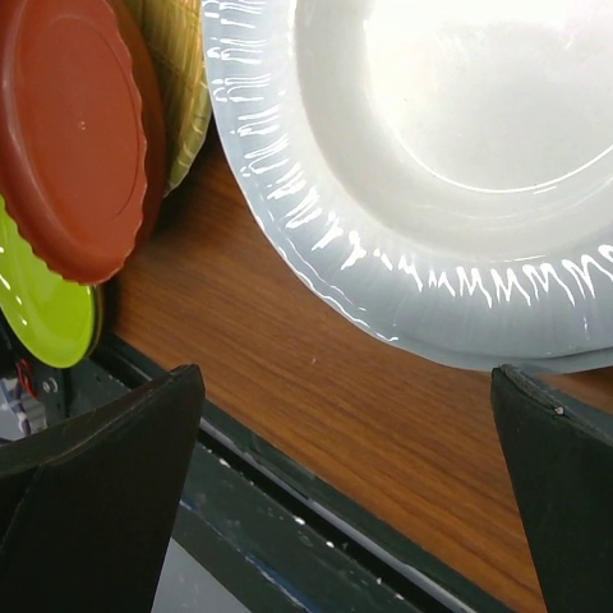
Suppose the robot wants the red-brown plate located at (67, 102) to leave its view as fast as possible. Should it rotate the camera left or right? Answer: right
If you faced the camera, which of your ears, left or right, would be farther from the woven yellow plate located at (169, 22)? Answer: left
